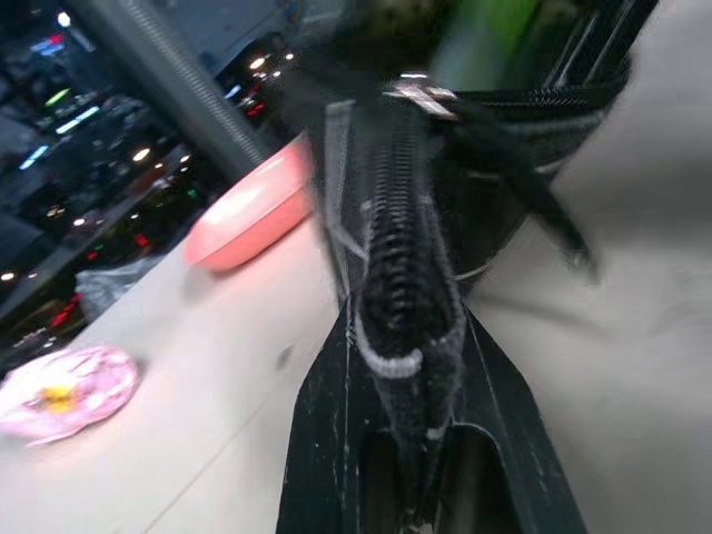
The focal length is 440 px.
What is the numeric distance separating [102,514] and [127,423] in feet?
0.240

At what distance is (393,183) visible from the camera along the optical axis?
0.204 ft

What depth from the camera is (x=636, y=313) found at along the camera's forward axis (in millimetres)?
132

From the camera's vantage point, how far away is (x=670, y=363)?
0.117m

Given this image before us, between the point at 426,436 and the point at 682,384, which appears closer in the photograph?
the point at 426,436

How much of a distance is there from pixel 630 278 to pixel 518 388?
10.1cm

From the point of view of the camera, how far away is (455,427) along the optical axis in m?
0.060

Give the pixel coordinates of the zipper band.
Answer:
(403, 300)

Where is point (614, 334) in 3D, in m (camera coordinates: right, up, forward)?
(0.079, -0.019, 0.132)

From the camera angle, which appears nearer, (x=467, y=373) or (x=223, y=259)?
(x=467, y=373)

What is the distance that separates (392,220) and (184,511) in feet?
0.642

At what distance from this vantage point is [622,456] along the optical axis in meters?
0.107

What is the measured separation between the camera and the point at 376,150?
6.7 cm

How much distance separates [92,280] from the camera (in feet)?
2.844

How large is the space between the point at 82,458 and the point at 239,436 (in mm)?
164

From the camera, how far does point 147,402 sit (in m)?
0.304

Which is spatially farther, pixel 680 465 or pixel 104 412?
pixel 104 412

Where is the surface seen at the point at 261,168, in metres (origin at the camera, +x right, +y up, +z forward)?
(-0.099, 0.111, 0.471)
